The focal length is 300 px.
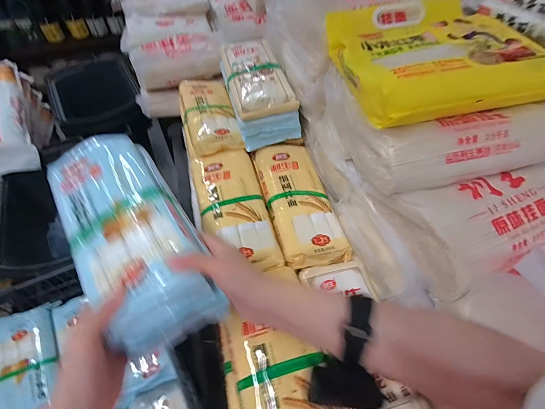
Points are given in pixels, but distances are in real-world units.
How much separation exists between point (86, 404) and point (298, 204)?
1.233 feet

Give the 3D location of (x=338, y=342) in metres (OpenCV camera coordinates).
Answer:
(0.059, 0.124, 0.270)

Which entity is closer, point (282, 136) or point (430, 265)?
point (430, 265)

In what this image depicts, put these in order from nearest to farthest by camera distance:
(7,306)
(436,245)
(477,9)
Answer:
(436,245), (477,9), (7,306)

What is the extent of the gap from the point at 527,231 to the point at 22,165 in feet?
4.62

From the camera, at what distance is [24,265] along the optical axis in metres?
0.90

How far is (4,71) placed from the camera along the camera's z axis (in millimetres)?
1153

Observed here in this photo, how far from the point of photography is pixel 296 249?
0.47 metres

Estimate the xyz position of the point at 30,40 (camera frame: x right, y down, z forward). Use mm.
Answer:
(-1628, -1099, 2020)

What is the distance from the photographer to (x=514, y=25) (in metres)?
0.45

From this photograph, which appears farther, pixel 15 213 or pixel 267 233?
pixel 15 213

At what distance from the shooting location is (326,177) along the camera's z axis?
559 millimetres

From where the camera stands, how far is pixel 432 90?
350 millimetres

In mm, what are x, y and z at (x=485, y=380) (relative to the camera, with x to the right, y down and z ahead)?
(164, 135, 232)

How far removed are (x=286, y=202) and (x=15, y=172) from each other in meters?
1.09

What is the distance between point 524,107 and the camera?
15.02 inches

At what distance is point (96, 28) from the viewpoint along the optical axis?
2070 millimetres

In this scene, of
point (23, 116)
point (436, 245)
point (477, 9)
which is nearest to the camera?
point (436, 245)

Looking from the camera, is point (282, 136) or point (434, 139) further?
point (282, 136)

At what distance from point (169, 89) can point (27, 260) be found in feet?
2.23

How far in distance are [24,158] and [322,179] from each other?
1.11 meters

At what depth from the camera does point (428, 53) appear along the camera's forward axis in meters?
0.40

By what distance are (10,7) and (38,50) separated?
0.837 ft
